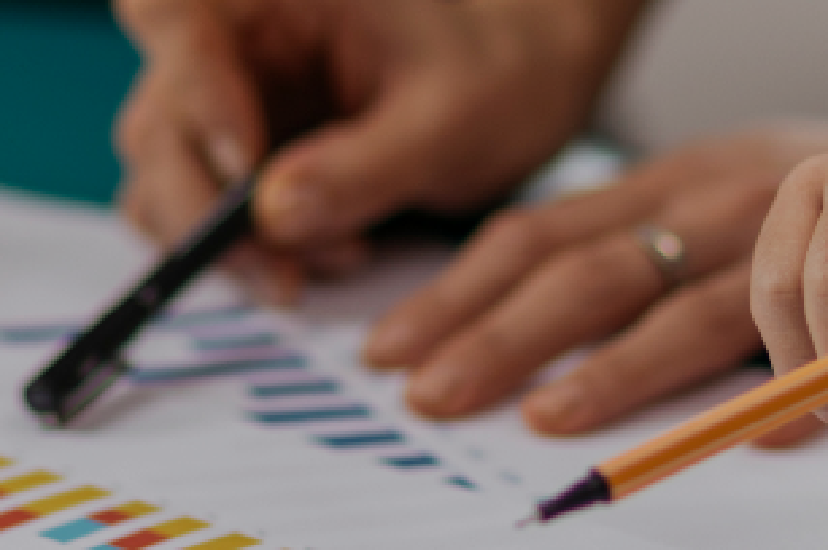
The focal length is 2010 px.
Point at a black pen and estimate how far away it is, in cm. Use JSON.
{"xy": [136, 311], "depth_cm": 49.4}
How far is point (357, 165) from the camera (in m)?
0.558
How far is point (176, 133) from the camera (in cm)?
58.6
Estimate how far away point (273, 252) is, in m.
0.566
